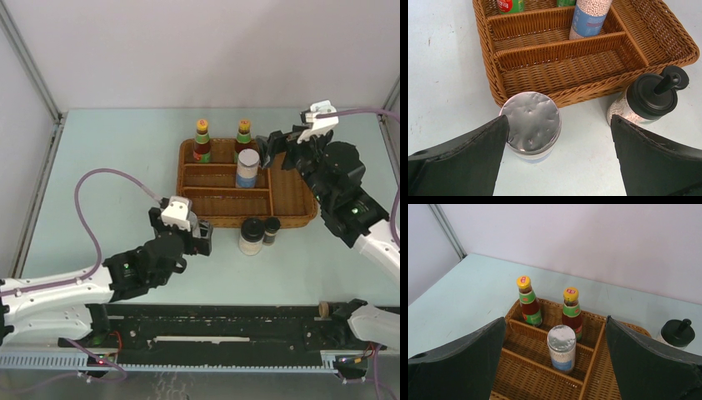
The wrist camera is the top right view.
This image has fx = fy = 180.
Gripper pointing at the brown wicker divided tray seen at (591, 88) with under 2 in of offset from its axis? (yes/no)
No

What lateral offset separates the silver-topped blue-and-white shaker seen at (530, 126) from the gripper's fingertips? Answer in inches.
Left: 1.0 in

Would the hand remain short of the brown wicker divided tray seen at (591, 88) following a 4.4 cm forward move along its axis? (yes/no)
Yes

